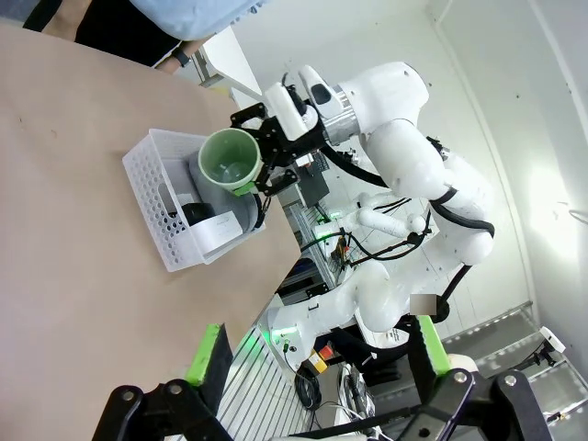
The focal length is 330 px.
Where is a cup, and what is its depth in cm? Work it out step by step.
Position in the image: (230, 156)
Endpoints: (203, 144), (259, 172)
Size in pixels = √((259 - 203)² + (172 - 144)²) = 63 px
True size ≈ 9.4 cm
Distance = focal length · true size / size in pixels = 330 · 9.4 / 63 = 49.2 cm
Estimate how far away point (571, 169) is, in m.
1.91
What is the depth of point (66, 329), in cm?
27.9
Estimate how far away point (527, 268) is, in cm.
302.9
